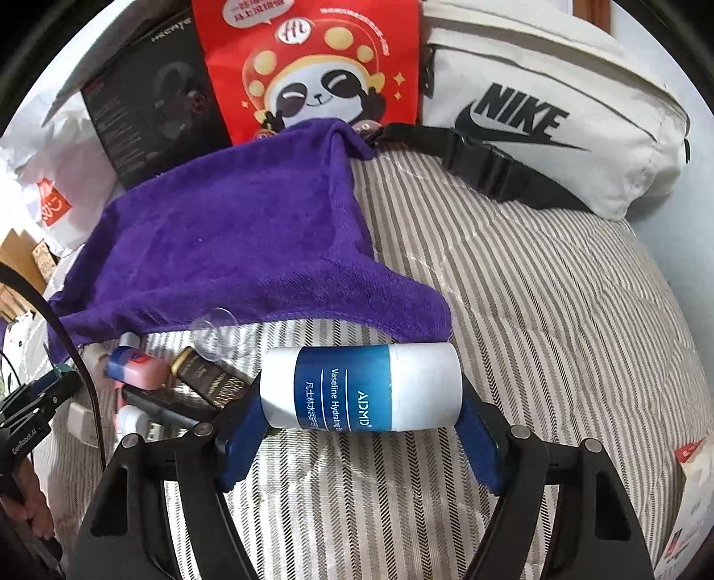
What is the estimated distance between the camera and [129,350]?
0.427ft

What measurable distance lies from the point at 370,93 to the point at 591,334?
30.5 centimetres

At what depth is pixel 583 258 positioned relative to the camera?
6.80 inches

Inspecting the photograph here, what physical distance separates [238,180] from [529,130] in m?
0.302

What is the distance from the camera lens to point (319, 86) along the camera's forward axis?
0.724 feet

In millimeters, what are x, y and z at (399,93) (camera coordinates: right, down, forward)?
(41, -233, 238)

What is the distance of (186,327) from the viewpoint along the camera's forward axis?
157mm

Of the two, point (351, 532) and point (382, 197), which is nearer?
point (351, 532)

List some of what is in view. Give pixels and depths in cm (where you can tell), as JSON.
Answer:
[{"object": "blue ADMD Vaseline label", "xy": [361, 388], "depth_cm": 9.3}, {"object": "clear plastic cup", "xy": [214, 330]}, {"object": "pink bottle", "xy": [140, 370], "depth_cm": 12.1}]

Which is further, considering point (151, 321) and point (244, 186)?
point (244, 186)

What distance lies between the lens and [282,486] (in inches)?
4.29

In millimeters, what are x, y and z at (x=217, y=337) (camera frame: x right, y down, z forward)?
(-93, 22, 158)

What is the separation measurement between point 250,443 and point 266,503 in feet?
0.196

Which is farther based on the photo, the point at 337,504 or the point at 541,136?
the point at 541,136

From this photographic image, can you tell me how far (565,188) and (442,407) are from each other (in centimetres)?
24.5

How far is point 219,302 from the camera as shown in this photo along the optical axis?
0.456 ft

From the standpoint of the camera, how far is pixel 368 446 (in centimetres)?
11.9

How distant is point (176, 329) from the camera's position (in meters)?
0.159
